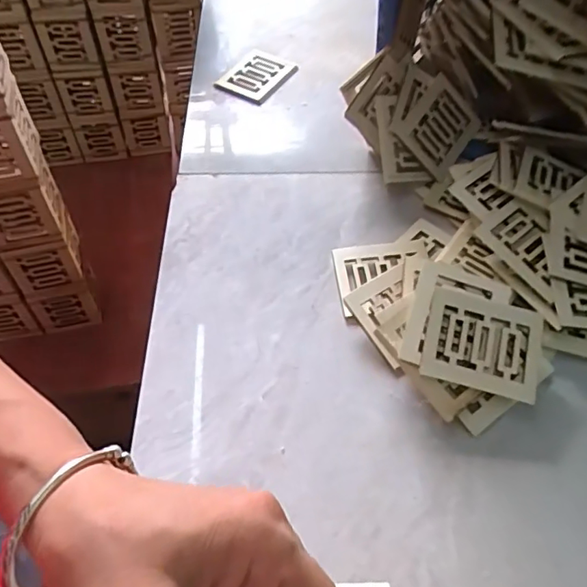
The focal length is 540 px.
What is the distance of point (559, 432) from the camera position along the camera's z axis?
14.97 inches

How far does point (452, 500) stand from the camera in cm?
35.5

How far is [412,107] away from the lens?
49.5cm

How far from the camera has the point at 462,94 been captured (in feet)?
1.715

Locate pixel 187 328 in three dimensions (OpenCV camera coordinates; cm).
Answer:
(-8.5, 2.8, 42.9)

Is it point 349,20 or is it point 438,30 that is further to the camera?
point 349,20

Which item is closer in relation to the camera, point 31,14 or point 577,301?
point 577,301

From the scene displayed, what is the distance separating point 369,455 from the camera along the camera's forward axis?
368 mm

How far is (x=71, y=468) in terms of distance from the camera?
7.59 inches

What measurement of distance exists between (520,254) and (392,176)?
13.9cm

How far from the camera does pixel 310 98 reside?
0.586 m

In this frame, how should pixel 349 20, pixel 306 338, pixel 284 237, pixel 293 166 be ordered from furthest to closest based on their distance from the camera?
pixel 349 20 → pixel 293 166 → pixel 284 237 → pixel 306 338

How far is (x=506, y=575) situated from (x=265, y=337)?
8.88 inches

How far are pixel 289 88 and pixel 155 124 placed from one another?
32.3cm

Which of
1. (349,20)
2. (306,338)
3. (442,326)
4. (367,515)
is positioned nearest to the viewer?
(367,515)

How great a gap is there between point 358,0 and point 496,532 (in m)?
0.601

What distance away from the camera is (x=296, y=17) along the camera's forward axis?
671mm

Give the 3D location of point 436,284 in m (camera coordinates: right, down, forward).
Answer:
(0.105, -0.007, 0.395)

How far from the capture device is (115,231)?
85.5 centimetres

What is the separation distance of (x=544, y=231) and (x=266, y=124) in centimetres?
29.6

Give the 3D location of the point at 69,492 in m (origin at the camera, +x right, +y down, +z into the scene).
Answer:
(-0.077, 0.068, 0.185)

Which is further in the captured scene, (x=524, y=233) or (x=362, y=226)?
(x=362, y=226)

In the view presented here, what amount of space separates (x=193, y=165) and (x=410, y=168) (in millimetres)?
210
